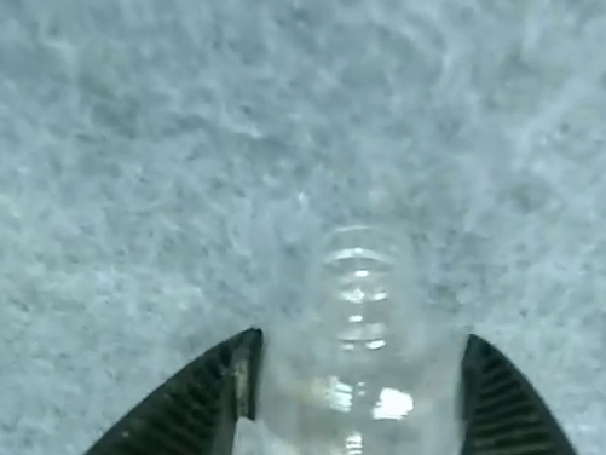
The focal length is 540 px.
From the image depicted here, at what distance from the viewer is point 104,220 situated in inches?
4.74

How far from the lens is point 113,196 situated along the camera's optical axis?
11.7cm

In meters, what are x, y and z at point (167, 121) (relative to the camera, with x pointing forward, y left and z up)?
(0.108, 0.026, 0.021)

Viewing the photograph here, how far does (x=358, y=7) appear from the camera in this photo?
0.09m

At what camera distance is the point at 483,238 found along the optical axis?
0.11m

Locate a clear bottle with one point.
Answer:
(359, 441)

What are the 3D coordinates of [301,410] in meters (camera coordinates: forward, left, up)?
(0.129, 0.000, -0.044)

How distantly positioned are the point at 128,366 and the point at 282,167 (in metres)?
0.07

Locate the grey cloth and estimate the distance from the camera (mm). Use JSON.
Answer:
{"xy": [96, 138], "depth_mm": 112}

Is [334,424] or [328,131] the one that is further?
[334,424]

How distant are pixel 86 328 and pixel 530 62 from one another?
11.4cm

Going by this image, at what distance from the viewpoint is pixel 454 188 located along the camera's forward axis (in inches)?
4.18

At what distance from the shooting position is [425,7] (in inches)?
3.65

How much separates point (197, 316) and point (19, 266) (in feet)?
0.14

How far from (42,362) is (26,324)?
0.040 ft

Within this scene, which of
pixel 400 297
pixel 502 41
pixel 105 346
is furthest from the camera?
pixel 105 346

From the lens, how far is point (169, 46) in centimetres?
10.2

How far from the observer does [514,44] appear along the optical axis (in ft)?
0.31

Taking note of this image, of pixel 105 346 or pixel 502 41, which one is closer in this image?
pixel 502 41
